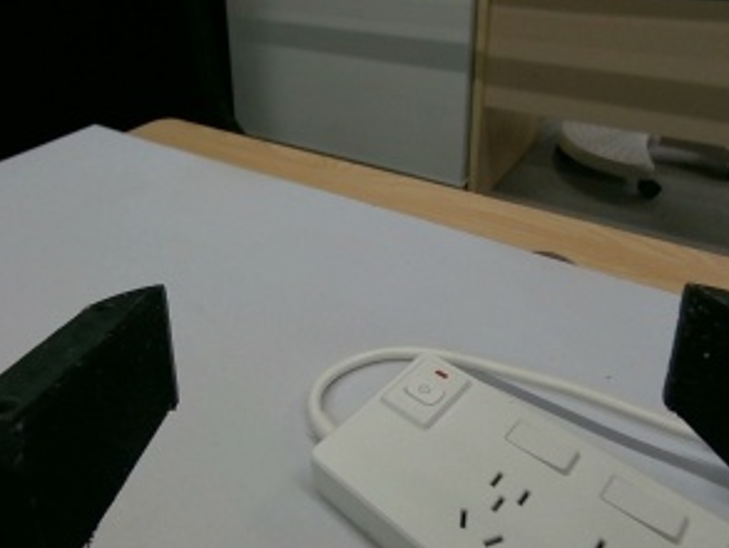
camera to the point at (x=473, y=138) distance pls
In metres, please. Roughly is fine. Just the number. 1.52
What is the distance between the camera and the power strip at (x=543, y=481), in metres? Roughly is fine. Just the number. 0.22
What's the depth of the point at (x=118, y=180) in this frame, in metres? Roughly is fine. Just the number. 0.53
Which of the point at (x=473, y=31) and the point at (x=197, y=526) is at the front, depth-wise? point at (x=197, y=526)
